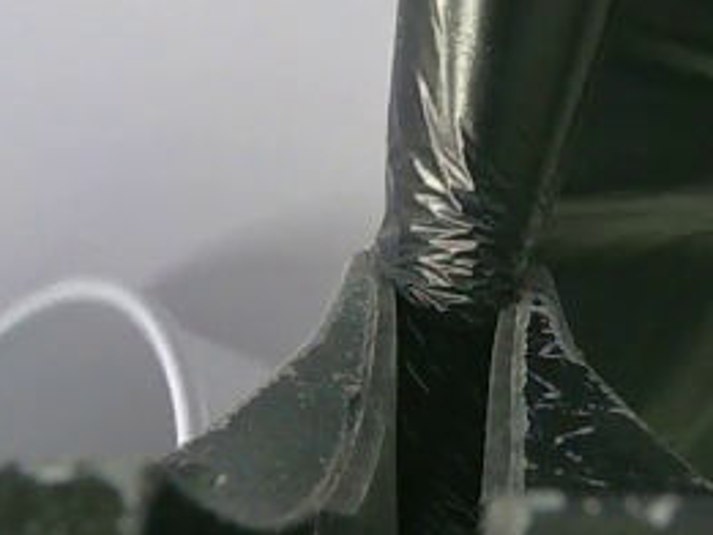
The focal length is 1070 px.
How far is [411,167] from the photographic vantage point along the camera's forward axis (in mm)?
126

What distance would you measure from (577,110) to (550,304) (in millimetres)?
23

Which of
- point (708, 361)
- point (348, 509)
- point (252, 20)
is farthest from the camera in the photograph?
point (252, 20)

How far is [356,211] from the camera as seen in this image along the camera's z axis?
726 millimetres

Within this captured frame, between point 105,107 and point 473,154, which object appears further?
point 105,107

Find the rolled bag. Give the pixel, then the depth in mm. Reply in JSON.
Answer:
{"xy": [504, 12], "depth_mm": 117}

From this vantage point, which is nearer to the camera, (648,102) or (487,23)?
(487,23)

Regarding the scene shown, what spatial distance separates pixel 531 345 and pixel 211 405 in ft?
1.228

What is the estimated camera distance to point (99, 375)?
60.3 cm

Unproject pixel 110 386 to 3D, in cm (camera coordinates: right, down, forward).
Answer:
(-12.9, 6.2, 60.9)

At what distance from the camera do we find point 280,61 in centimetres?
62.3

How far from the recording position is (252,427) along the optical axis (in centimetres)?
9.1

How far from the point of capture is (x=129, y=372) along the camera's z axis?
1.967ft

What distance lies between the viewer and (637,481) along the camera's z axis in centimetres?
7.6

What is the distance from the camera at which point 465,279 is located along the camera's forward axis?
0.408 feet

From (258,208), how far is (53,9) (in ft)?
0.621

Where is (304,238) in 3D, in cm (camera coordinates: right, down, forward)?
(-3.2, -2.0, 72.3)

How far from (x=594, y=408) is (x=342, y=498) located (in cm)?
2.8
